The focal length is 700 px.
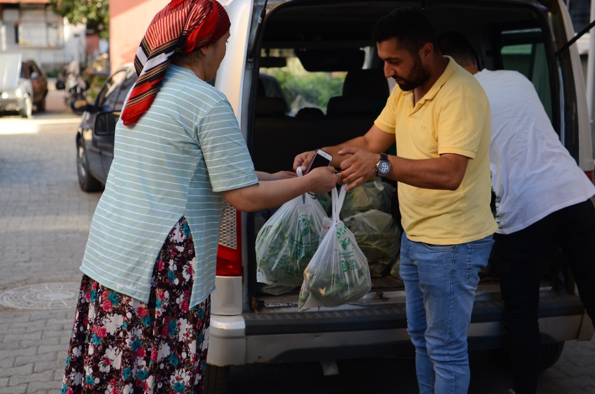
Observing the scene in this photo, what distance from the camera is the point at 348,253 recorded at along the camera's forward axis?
311 centimetres

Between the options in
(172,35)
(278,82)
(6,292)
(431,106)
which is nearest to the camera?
(172,35)

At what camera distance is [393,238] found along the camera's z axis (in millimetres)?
4191

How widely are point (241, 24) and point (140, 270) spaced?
1435 mm

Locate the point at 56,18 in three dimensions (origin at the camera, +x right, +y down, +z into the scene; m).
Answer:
(-14.28, -10.56, 41.62)

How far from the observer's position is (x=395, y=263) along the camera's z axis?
4094mm

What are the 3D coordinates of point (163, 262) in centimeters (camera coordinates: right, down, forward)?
(-43, 21, 226)

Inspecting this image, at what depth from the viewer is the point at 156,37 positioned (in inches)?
89.2

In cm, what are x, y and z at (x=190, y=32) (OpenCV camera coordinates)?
(-34, -52, 221)

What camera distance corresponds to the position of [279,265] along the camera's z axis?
11.0 feet

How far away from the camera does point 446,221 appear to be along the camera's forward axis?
288cm

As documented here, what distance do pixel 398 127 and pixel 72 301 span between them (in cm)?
342

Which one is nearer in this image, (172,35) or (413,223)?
(172,35)

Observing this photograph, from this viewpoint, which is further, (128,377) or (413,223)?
(413,223)

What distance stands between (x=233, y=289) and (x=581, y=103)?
2087 millimetres

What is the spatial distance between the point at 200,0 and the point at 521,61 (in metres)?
3.29

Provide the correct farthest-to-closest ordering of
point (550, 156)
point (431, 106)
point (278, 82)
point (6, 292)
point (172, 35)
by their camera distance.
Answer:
point (278, 82) → point (6, 292) → point (550, 156) → point (431, 106) → point (172, 35)

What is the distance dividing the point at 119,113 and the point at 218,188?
3.62 metres

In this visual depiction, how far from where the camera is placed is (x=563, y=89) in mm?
3734

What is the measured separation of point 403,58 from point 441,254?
809 mm

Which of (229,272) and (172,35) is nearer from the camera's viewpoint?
(172,35)

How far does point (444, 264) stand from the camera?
2.89 meters

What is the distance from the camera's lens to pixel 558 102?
3.73 meters
